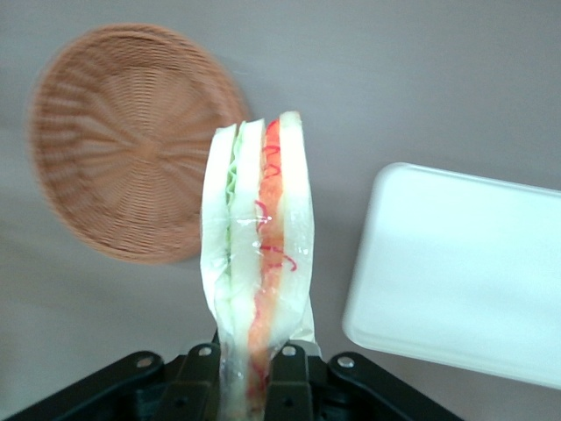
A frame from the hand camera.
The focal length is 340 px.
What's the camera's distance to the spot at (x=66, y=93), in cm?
Approximately 43.8 centimeters

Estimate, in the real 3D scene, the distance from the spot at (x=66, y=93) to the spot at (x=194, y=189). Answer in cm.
Approximately 20.3 centimeters

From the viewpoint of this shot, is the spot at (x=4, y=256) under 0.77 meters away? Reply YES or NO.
YES

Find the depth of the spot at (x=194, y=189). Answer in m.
Approximately 0.464 meters

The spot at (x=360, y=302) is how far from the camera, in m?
Approximately 0.481 meters

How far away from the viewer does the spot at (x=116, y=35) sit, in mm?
Approximately 400 millimeters

